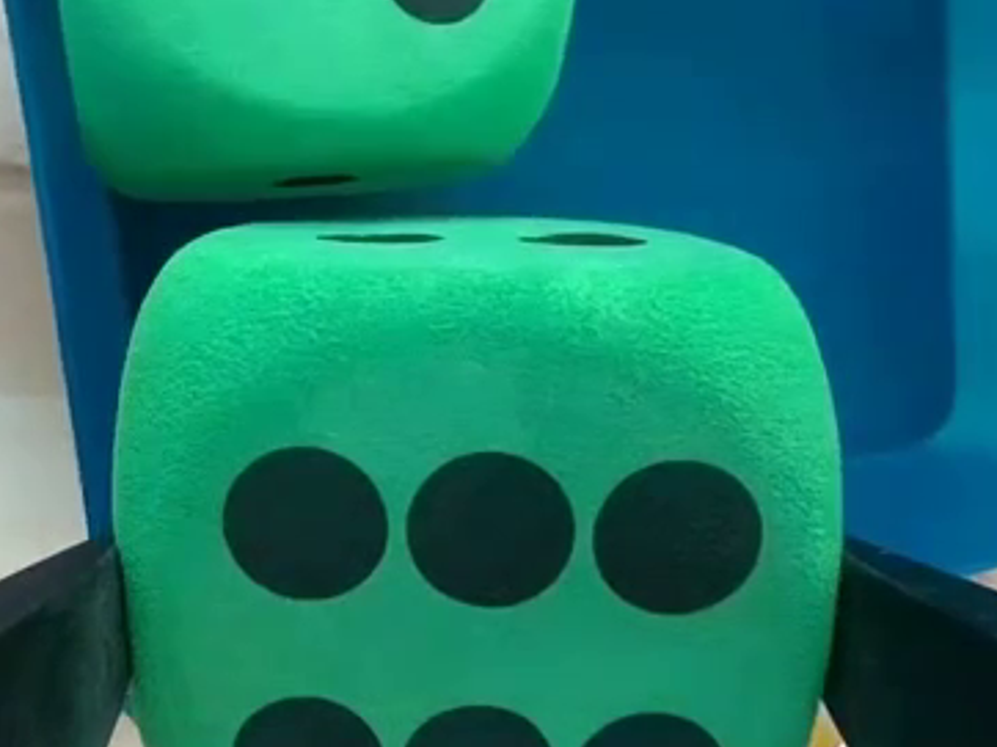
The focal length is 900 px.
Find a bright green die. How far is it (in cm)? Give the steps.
Location: (480, 602)
Endpoints: (125, 556), (838, 556)
Size in the image = 838 - 125 = 713 px
Real size ≈ 7.4 cm
Distance from the camera = focal length × real size / size in the image = 900 × 7.4 / 713 = 9.3 cm
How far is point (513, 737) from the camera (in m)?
0.10
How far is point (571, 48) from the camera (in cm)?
21.7
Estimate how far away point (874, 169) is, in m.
0.24
